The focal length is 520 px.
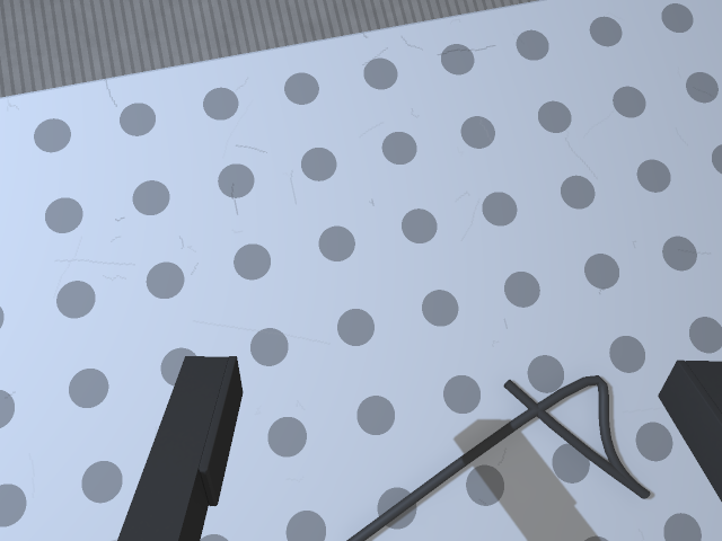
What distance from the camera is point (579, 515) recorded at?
19.3 cm

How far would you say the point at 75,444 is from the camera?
0.619 ft

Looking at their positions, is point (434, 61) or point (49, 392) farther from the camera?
point (434, 61)

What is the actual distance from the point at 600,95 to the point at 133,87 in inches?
7.73

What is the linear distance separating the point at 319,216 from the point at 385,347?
5.8 centimetres

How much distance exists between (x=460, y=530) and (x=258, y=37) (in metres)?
1.242

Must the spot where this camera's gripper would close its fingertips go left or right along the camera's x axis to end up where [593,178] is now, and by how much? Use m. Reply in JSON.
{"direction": "right", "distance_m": 0.076}

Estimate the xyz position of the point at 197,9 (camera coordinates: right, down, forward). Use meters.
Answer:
(-0.384, -0.616, 1.221)

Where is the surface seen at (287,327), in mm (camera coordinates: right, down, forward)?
(-28, 22, 199)

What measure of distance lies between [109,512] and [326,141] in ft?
0.529

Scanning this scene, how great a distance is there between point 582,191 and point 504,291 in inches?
2.14

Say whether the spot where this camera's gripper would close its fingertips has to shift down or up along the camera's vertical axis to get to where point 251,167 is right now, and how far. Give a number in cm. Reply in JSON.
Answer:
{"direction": "up", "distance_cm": 6.6}

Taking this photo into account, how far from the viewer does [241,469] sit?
0.623ft

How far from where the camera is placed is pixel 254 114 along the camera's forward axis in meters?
0.213

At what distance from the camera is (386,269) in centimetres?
20.5

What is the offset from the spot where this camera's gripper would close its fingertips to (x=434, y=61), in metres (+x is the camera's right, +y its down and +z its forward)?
(0.010, -0.113, 0.103)

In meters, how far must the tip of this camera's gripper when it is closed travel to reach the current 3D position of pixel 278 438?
0.099

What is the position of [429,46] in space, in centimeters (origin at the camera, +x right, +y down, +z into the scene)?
(2.9, -9.6, 22.2)

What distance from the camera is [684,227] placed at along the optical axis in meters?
0.214

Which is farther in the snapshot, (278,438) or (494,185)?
(494,185)

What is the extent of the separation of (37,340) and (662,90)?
0.274m

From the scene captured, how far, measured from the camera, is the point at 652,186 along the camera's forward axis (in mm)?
216

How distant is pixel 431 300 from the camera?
8.02 inches

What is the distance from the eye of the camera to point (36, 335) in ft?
0.638
